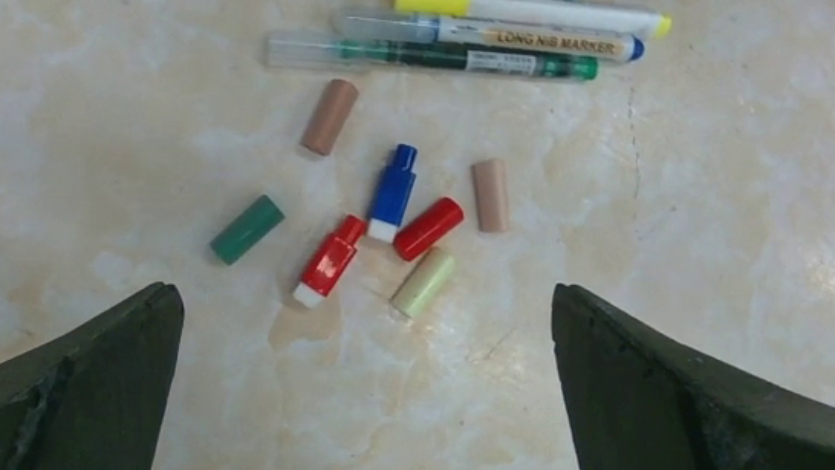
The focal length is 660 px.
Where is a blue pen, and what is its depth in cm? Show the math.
Position in the image: (387, 213)
Opposite edges: (378, 240), (408, 146)
Size in pixels = √((408 - 378)² + (240 - 146)²) = 99 px
Actual size ≈ 4.0 cm
Distance from the camera = focal length · actual size / size in pixels = 660 · 4.0 / 99 = 26.7 cm
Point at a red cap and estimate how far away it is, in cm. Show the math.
Position in the image: (441, 219)
Opposite edges: (398, 253), (457, 205)
Size in pixels = √((457 - 398)² + (253 - 205)²) = 76 px
Actual size ≈ 3.2 cm
Distance from the camera = focal length · actual size / size in pixels = 660 · 3.2 / 76 = 27.8 cm
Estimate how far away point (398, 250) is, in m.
0.271
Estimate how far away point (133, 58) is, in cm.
26.7
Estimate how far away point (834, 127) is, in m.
0.308
